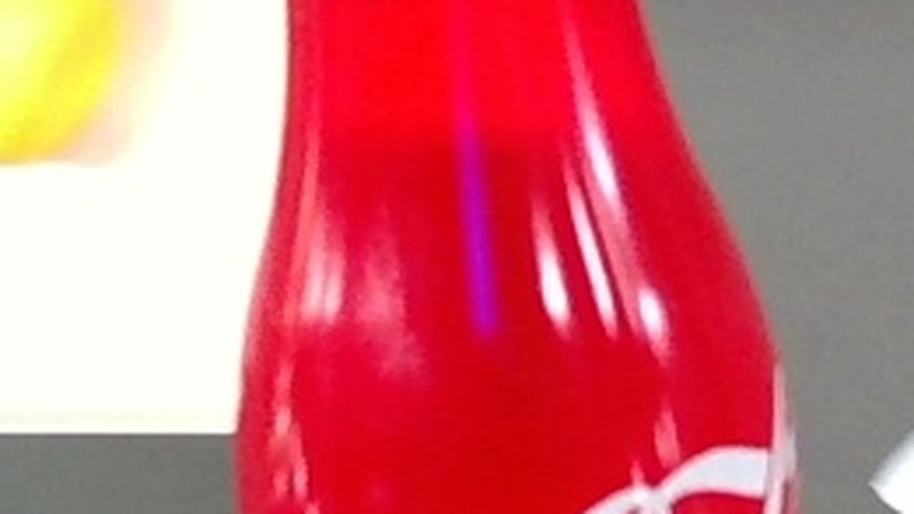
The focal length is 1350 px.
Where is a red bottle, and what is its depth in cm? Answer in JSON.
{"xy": [523, 494], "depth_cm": 10.4}
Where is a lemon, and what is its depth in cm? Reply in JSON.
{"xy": [33, 47], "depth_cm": 42.2}
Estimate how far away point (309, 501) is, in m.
0.11
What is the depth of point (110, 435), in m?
0.49
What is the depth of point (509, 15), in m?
0.10
